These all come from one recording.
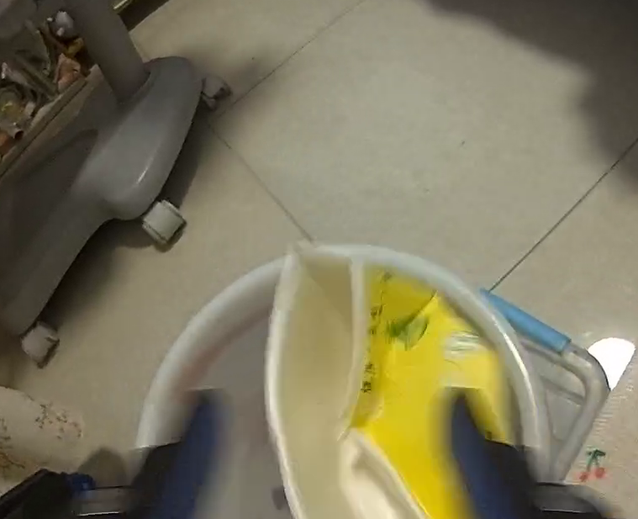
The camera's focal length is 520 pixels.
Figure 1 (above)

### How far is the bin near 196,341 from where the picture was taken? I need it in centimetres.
24.6

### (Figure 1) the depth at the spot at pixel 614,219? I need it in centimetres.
48.4

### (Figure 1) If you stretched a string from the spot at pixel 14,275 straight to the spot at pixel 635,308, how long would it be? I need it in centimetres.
90.3

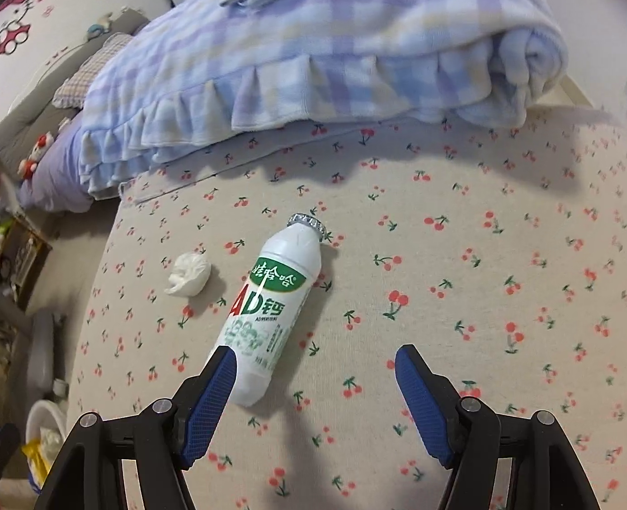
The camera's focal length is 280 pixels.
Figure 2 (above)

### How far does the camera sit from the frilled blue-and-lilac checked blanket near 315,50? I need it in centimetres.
16.4

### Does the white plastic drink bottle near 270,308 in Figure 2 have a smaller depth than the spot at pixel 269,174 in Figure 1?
yes

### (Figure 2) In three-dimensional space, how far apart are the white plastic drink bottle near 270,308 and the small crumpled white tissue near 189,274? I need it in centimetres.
8.1

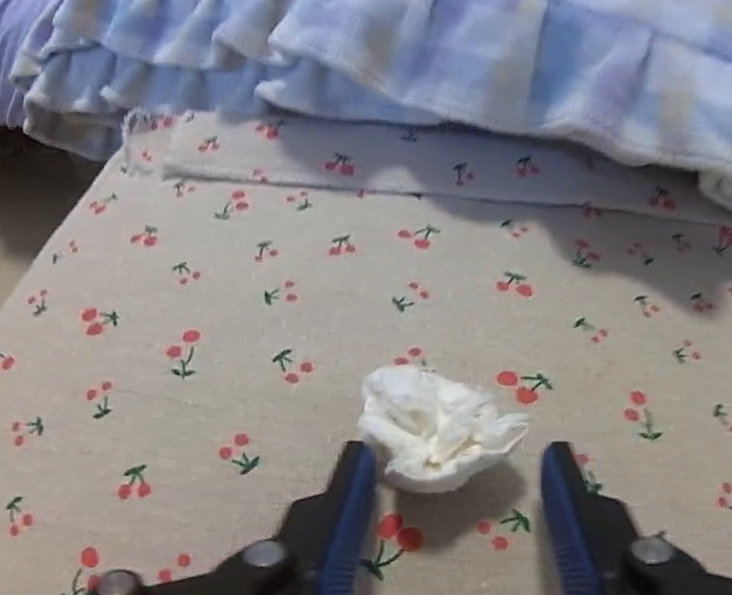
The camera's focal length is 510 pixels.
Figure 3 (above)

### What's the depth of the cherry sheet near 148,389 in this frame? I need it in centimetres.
14.9

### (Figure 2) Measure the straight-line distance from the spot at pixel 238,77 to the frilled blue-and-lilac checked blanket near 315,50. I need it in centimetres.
6.8

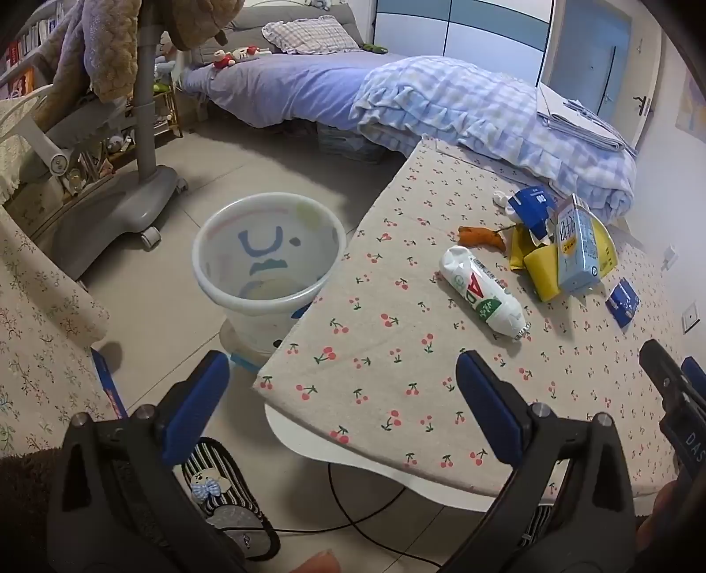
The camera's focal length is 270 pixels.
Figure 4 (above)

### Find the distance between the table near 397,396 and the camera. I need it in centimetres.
19.6

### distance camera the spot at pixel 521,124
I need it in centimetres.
38.9

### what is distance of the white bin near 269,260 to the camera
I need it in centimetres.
44.7

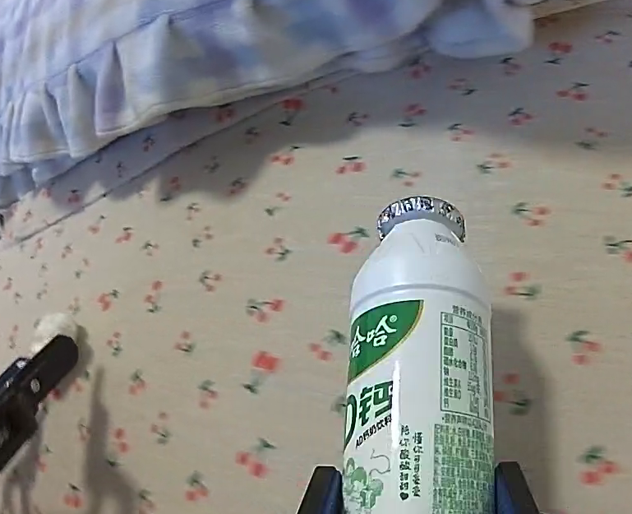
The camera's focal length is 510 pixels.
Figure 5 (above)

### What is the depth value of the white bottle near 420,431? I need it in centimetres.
9.8

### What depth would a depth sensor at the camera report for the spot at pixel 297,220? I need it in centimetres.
23.9

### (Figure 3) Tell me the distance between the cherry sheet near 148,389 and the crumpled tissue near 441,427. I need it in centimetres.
9.2

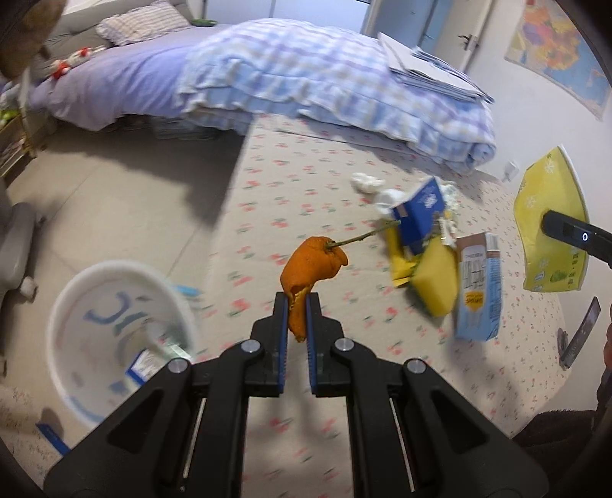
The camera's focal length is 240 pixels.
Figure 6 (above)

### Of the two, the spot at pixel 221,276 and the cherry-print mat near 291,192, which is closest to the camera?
spot at pixel 221,276

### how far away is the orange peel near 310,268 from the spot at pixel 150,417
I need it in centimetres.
10.5

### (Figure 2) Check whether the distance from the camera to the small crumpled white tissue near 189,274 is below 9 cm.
no

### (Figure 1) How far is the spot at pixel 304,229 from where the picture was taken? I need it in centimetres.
67.1

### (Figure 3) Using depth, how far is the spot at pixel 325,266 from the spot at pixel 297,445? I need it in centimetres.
7.2

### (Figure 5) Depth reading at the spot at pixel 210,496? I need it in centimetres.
18.1

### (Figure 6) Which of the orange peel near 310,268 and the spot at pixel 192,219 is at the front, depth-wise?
orange peel near 310,268

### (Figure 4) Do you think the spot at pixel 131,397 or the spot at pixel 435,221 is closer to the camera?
spot at pixel 435,221

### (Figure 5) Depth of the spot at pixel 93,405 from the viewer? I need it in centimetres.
24.0

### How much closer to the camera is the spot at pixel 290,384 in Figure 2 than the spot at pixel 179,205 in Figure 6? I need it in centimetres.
47.6

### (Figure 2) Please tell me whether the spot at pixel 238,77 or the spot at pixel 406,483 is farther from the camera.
spot at pixel 238,77

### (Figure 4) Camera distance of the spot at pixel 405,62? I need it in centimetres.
50.6

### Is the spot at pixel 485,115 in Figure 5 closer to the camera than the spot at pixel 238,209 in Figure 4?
yes

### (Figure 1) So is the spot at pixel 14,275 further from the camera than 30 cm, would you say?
yes

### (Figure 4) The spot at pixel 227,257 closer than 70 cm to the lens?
yes

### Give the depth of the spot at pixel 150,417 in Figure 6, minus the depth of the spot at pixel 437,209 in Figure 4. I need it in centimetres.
-31.1

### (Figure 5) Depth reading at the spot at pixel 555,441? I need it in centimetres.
13.4

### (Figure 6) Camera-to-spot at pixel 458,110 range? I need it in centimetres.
33.4

